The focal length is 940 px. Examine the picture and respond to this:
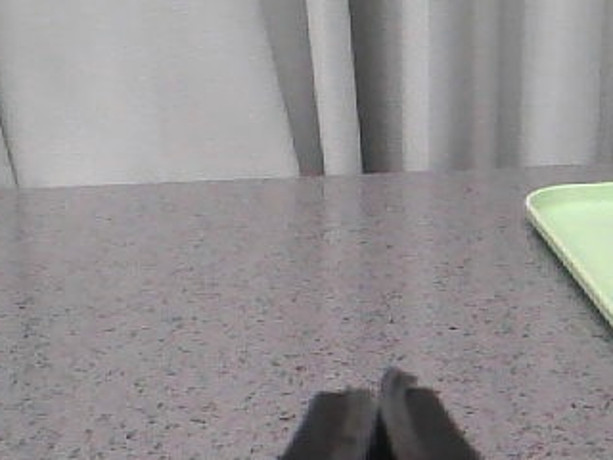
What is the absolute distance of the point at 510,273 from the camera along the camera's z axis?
46.0 centimetres

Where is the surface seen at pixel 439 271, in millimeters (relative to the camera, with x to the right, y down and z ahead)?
(67, 21, 469)

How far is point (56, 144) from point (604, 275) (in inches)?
15.40

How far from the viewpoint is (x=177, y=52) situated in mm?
636

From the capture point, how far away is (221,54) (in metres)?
0.635

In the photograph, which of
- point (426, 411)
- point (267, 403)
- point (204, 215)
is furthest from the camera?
point (204, 215)

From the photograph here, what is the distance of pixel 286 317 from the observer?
42.6 cm

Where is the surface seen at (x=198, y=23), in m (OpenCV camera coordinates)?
(-0.071, -0.136, 0.628)

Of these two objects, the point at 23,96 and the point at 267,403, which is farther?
the point at 23,96

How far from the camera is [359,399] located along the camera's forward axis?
114 mm

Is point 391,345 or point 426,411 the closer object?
point 426,411

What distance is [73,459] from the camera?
322 mm

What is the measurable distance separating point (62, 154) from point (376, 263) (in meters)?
0.279

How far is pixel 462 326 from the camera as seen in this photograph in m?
0.402

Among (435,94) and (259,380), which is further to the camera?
(435,94)

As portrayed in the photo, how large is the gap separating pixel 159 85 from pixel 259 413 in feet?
1.157

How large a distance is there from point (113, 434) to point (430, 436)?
0.821ft

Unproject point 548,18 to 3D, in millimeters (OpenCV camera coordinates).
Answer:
(164, -143, 628)

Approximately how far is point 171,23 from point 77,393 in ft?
1.074

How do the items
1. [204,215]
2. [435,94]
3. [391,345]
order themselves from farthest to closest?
[435,94] > [204,215] > [391,345]

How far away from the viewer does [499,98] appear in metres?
0.666

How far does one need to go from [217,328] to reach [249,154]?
25.9 centimetres

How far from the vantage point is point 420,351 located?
0.382 m
